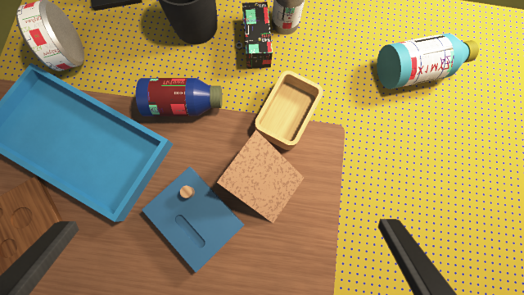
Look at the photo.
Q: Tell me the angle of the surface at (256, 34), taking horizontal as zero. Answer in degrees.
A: About 0 degrees.
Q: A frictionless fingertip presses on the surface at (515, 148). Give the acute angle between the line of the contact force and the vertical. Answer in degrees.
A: About 0 degrees.
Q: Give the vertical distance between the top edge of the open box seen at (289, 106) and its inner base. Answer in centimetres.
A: About 2.6 cm.
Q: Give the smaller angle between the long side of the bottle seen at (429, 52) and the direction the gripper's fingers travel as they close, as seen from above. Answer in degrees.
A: About 12 degrees.
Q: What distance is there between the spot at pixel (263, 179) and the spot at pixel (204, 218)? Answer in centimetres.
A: About 8.9 cm.
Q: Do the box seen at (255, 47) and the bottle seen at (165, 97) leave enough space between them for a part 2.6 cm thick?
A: Yes.
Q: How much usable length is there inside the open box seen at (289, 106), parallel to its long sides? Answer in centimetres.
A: About 8.5 cm.
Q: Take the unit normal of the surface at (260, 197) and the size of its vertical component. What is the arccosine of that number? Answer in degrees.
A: About 40 degrees.
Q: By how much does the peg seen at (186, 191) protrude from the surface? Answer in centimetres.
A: About 1.5 cm.
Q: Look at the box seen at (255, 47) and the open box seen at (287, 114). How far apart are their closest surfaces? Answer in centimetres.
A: About 2.9 cm.
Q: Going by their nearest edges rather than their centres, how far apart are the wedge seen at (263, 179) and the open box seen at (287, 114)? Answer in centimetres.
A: About 1.2 cm.
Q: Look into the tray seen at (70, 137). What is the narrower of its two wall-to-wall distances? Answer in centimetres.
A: About 10.6 cm.
